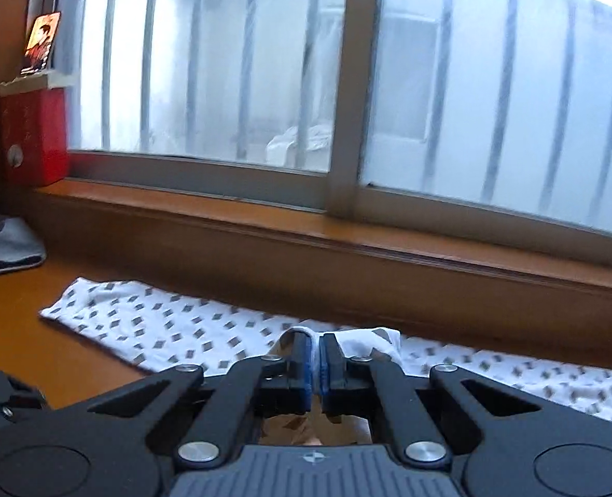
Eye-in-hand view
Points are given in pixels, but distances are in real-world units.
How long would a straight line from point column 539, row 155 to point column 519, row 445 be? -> 54.5cm
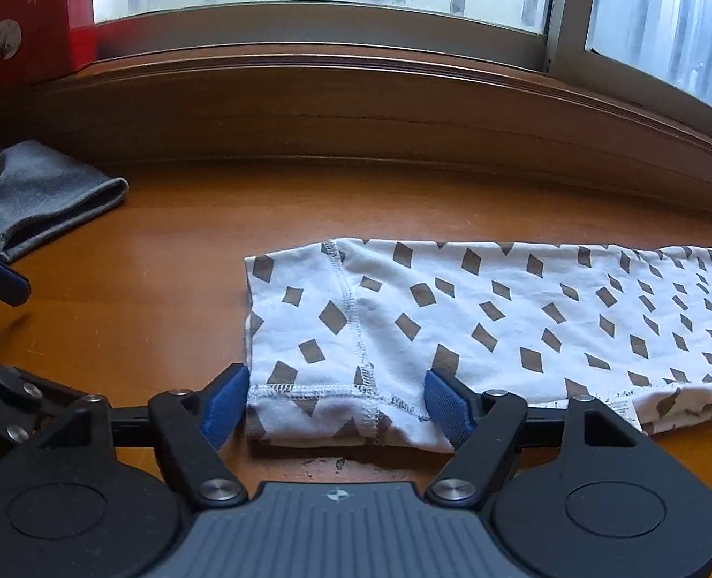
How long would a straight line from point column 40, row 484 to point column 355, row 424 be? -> 9.7cm
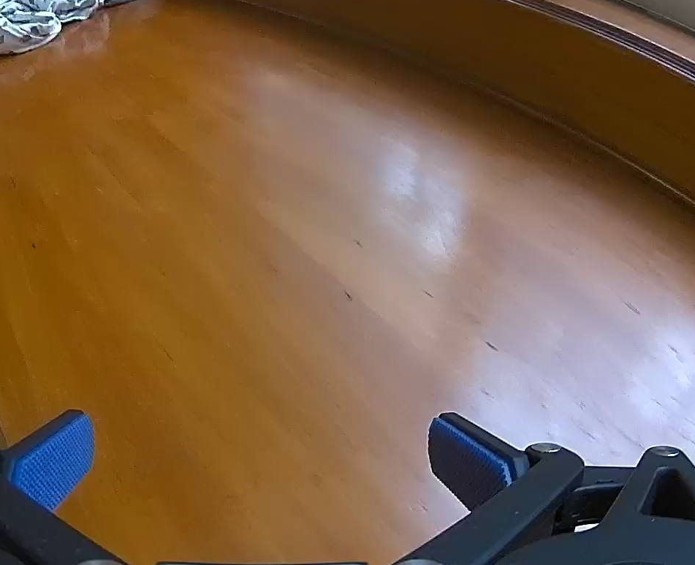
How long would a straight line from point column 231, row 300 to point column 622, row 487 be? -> 19.6cm
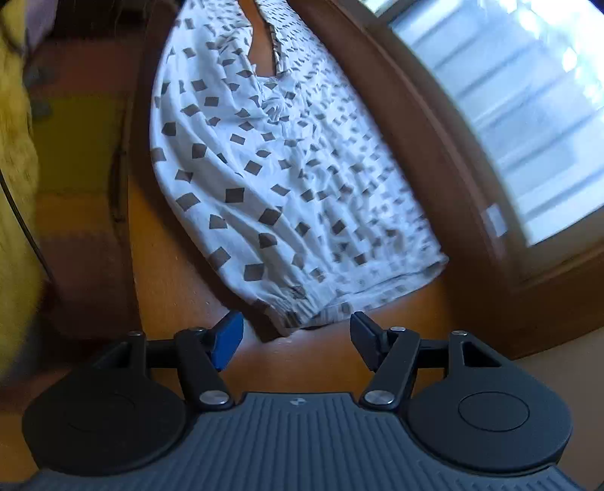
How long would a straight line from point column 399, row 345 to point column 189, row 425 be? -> 6.5cm
